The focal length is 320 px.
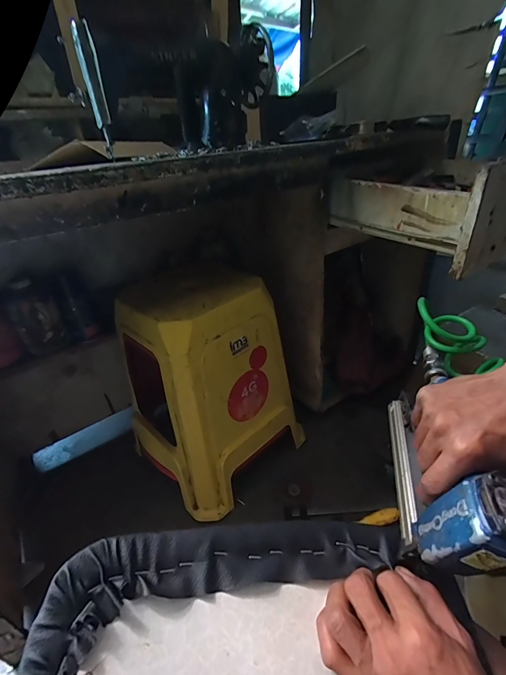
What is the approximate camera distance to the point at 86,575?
238 millimetres

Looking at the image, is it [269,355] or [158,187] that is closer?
[158,187]

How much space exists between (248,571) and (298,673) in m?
0.075

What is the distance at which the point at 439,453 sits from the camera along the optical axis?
0.281m

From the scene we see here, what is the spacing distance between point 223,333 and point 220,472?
1.019ft

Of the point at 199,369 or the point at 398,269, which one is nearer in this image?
the point at 199,369

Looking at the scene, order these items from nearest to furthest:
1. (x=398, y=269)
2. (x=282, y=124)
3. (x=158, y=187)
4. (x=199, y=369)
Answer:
1. (x=158, y=187)
2. (x=199, y=369)
3. (x=282, y=124)
4. (x=398, y=269)

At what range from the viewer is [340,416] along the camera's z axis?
38.38 inches

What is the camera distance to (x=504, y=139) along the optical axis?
1.267 m

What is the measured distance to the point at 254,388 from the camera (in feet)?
2.316

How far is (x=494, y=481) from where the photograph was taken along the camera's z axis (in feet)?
0.773

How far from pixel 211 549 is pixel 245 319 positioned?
0.426 metres

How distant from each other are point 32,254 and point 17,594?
637 millimetres

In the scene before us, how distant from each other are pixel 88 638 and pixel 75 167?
773 mm

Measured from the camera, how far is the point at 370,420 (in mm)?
978

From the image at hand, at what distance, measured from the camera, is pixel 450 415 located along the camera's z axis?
11.08 inches

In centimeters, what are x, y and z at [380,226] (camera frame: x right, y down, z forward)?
(22.4, -19.5, 56.9)

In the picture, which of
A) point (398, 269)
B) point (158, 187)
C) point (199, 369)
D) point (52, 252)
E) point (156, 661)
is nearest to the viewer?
point (156, 661)

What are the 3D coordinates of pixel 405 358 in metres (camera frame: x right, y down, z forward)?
(0.517, 0.071, 1.096)

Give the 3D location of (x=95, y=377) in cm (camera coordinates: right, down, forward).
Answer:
(-45.0, 11.3, 91.9)

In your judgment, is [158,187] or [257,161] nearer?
[158,187]

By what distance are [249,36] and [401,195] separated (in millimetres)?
394

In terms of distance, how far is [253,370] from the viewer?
692 millimetres
